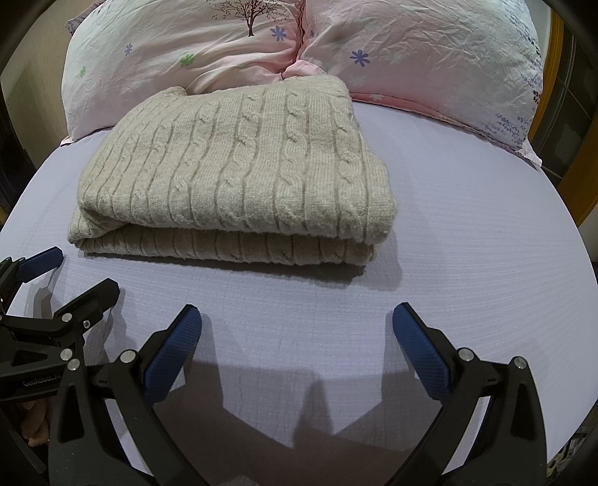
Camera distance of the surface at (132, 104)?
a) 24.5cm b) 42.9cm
a)

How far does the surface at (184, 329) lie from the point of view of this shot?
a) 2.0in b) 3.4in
b)

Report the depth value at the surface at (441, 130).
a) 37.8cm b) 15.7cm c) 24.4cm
c)

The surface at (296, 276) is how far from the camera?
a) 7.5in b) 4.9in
b)

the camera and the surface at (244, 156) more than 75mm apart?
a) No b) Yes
b)

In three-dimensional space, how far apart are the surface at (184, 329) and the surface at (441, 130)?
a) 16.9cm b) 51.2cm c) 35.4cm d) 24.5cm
c)

